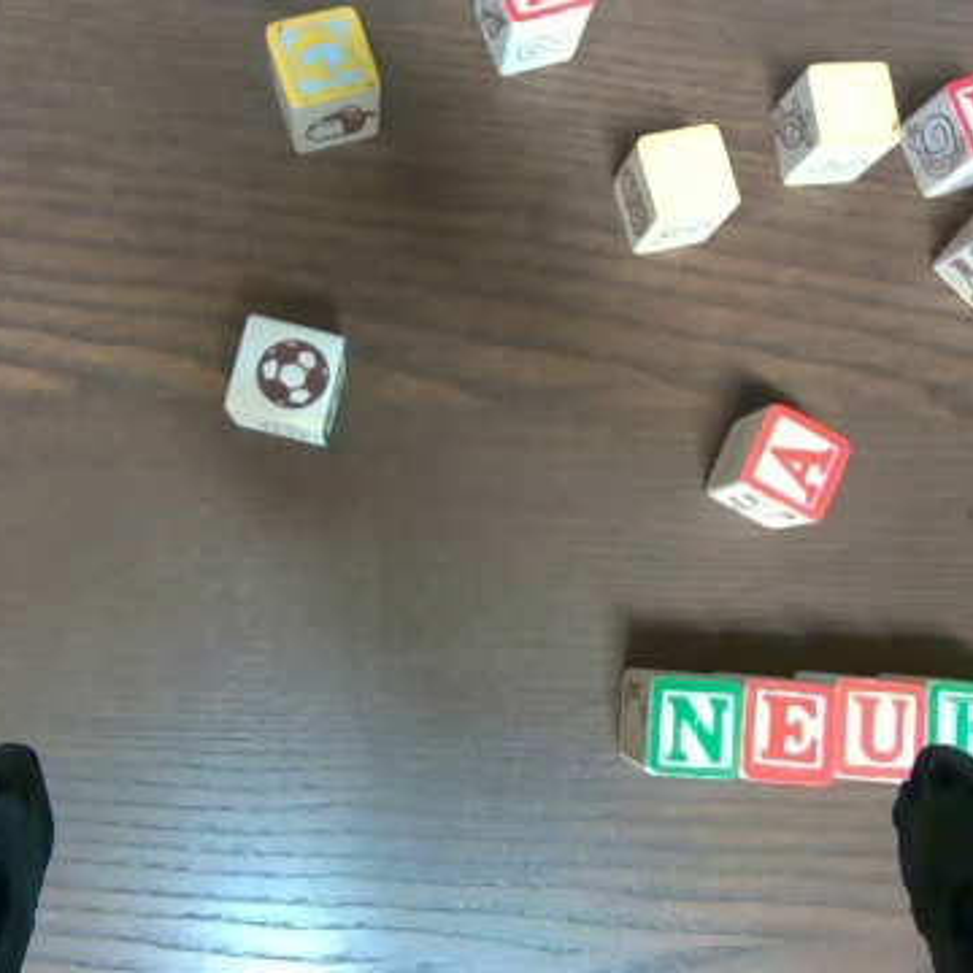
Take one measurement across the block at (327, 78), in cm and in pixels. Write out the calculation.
True span ≈ 3.2 cm
Edges: (276, 91), (373, 67)
Apparent span = √((373 − 276)² + (91 − 67)²) = 100 px
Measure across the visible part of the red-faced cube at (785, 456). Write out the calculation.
True span ≈ 3.7 cm
Edges: (755, 518), (805, 416)
Apparent span = √((805 − 755)² + (518 − 416)²) = 114 px
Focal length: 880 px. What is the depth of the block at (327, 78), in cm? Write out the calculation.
Distance from the camera = focal length × true span / apparent span = 880 × 3.2 / 100 = 28.2 cm
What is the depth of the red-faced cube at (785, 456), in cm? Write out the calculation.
Distance from the camera = focal length × true span / apparent span = 880 × 3.7 / 114 = 28.6 cm
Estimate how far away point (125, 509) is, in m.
0.28
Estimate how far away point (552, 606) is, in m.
0.29
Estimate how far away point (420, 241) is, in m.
0.31
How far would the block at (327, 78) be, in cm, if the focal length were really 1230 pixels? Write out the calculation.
Distance from the camera = focal length × true span / apparent span = 1230 × 3.2 / 100 = 39.4 cm
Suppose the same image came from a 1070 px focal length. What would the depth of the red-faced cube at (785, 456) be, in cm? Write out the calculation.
Distance from the camera = focal length × true span / apparent span = 1070 × 3.7 / 114 = 34.7 cm
